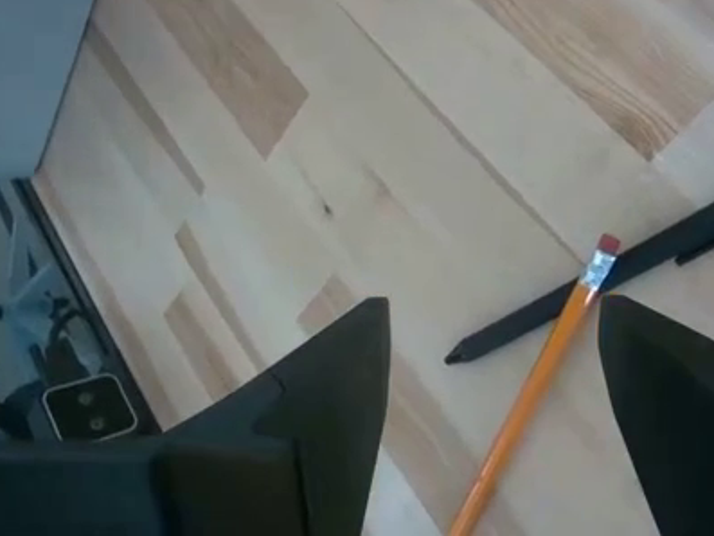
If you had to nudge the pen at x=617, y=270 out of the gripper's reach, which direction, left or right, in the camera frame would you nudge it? Right
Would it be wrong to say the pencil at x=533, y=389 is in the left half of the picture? Yes
